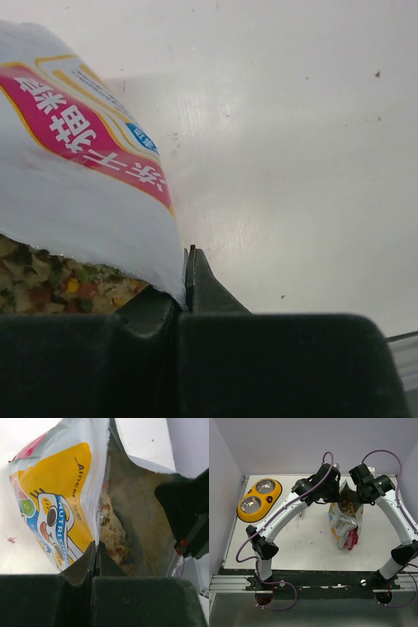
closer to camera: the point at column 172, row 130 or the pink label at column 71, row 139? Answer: the pink label at column 71, row 139
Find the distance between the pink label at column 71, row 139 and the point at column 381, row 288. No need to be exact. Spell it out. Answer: forty-nine centimetres
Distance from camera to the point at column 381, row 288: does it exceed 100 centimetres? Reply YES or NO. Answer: NO
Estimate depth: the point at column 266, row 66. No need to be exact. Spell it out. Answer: forty-one centimetres
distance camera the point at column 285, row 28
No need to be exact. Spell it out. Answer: forty centimetres
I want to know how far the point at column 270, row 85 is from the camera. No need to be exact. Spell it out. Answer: forty-one centimetres
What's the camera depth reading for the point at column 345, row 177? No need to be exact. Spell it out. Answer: forty-five centimetres
